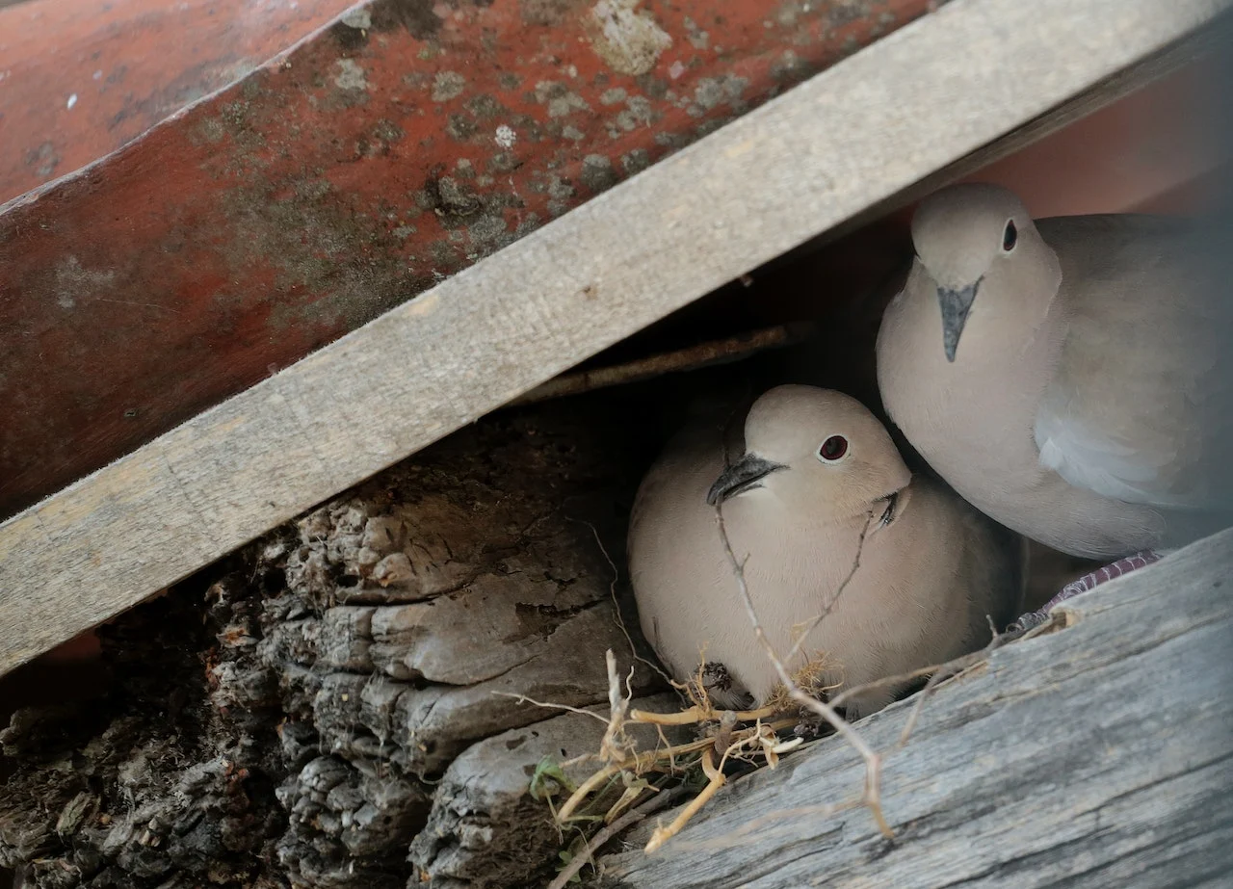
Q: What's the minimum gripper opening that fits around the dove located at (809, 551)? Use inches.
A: Roughly 4.5 in
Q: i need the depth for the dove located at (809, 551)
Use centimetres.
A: Roughly 42.2 cm
